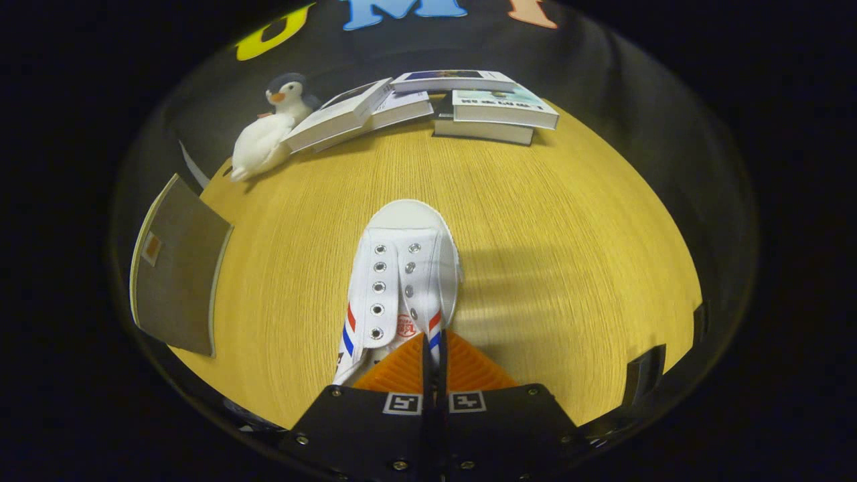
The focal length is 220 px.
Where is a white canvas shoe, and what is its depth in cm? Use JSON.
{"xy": [406, 272], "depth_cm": 16.0}
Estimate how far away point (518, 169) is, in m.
0.267
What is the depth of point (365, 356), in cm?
13.1
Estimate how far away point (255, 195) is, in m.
0.314
